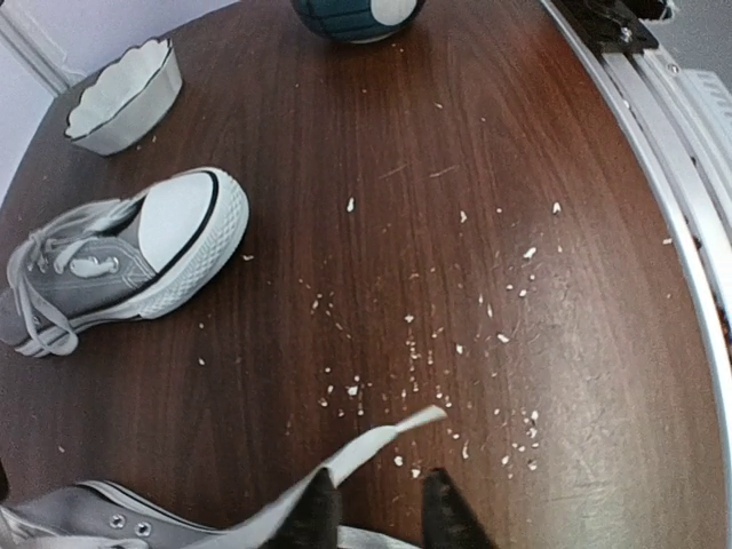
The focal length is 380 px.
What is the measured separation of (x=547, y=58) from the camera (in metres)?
0.24

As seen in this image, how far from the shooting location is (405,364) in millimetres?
180

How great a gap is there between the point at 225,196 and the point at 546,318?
17.6 centimetres

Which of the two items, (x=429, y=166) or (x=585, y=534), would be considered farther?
(x=429, y=166)

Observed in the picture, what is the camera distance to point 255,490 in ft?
0.56

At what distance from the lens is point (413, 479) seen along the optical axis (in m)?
0.16

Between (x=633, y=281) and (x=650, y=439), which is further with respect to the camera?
(x=633, y=281)

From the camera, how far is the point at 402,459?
16.4cm

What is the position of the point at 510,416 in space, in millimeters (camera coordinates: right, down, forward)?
(61, 59, 161)

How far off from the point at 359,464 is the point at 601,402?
0.12 metres

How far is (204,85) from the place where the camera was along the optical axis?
309mm

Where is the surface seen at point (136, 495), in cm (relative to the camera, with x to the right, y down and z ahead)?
(-14.1, 12.4, 17.4)

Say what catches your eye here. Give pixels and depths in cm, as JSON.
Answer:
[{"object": "scalloped white bowl", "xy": [120, 92], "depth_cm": 32.9}]

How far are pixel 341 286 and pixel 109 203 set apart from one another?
0.649ft

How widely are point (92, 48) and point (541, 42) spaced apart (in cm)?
66.7

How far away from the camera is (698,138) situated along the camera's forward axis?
0.19m

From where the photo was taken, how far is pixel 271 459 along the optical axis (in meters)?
0.17

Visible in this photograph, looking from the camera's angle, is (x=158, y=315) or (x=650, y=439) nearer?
(x=650, y=439)
